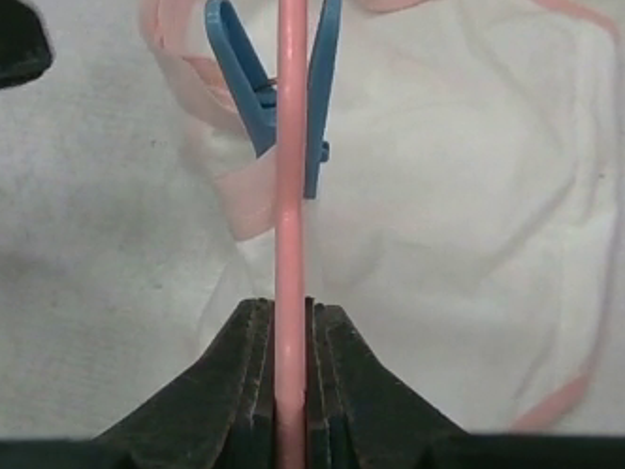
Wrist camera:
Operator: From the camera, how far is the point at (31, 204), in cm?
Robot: 31.3
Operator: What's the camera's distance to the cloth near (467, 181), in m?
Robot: 0.299
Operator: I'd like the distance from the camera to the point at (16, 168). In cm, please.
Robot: 31.9
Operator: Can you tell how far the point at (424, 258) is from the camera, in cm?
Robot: 28.9
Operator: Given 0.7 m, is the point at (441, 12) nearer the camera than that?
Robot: Yes.
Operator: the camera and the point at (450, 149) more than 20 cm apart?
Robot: Yes.
